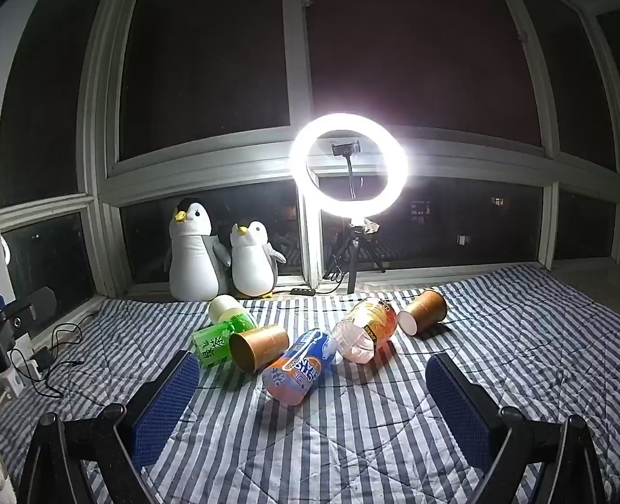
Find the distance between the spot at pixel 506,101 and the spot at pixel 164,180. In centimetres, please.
118.6cm.
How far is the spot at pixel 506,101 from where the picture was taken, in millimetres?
680mm.
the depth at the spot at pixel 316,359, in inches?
14.9in.
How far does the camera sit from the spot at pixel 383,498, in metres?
0.186m.
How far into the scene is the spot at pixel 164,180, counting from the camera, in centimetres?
74.1cm.
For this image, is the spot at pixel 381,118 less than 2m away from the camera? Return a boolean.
True
